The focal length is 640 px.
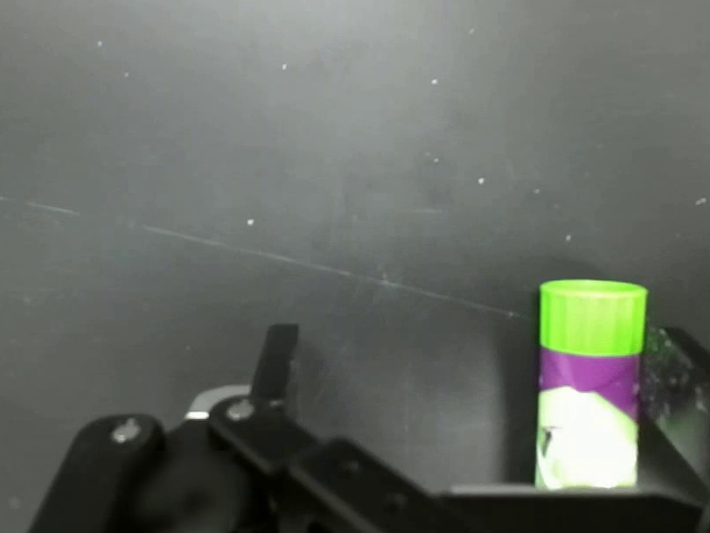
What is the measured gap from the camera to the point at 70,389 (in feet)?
0.62

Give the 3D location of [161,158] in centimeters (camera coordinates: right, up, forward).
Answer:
(-5.5, 3.0, 18.1)

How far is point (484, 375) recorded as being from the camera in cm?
18.5

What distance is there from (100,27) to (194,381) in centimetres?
10.2

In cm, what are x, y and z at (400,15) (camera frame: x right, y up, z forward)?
(1.2, 6.9, 17.6)

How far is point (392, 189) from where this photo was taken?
18.1cm

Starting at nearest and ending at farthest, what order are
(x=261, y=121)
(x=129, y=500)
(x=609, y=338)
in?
1. (x=129, y=500)
2. (x=609, y=338)
3. (x=261, y=121)

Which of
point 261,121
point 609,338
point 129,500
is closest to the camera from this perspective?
point 129,500

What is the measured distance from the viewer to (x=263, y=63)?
178 mm

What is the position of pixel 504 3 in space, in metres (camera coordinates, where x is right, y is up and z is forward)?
(0.041, 0.071, 0.175)

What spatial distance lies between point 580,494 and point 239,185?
12.2cm

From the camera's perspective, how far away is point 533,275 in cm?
18.2

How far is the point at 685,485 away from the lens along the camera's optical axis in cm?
18.5

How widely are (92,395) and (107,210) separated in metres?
0.05

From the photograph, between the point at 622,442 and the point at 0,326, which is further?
the point at 0,326

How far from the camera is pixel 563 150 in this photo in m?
0.18

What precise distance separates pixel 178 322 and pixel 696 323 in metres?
0.15

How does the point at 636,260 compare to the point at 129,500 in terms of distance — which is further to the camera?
the point at 636,260

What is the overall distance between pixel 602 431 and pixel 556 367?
0.02 meters

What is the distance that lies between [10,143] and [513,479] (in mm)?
174

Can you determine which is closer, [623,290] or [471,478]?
[623,290]

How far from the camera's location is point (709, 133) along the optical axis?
0.18m

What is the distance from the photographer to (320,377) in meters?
0.19
